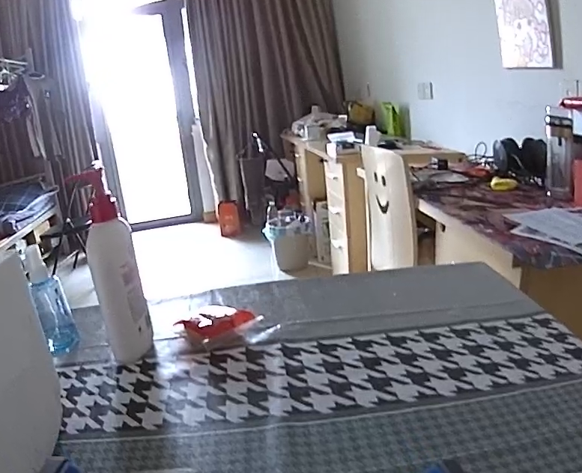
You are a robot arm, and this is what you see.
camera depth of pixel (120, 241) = 0.4 m.
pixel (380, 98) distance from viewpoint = 2.9 m.
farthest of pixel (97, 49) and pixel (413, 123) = Pixel (97, 49).
